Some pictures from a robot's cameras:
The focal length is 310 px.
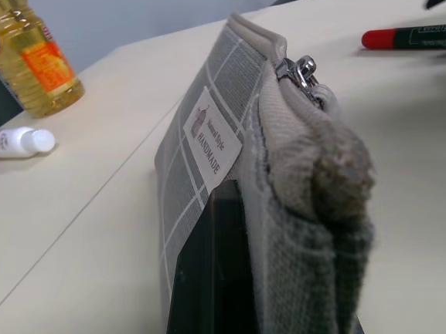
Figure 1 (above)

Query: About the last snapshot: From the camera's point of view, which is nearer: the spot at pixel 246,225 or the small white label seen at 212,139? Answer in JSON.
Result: {"answer": "spot at pixel 246,225"}
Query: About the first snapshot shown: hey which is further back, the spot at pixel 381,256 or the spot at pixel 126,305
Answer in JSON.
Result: {"answer": "spot at pixel 126,305"}
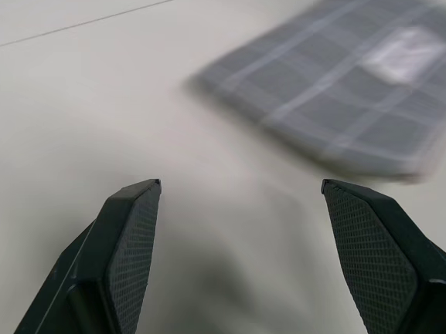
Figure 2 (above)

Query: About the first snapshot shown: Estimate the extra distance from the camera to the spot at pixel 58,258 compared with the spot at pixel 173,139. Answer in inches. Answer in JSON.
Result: {"answer_in": 1.1}
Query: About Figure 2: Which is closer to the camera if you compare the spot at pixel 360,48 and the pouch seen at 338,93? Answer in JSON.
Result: {"answer": "pouch seen at 338,93"}
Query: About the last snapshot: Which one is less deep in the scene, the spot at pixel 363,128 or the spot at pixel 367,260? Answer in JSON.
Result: {"answer": "spot at pixel 367,260"}
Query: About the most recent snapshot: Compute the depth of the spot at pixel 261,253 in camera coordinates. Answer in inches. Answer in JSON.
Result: {"answer_in": 4.4}
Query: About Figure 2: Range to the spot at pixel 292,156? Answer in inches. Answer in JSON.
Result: {"answer_in": 5.8}
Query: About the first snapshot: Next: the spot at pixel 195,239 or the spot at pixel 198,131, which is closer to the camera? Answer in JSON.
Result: {"answer": "spot at pixel 195,239"}
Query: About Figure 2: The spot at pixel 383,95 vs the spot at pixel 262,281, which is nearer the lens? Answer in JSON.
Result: {"answer": "spot at pixel 262,281"}
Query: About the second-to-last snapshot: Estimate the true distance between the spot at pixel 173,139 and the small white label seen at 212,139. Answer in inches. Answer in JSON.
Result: {"answer_in": 2.1}
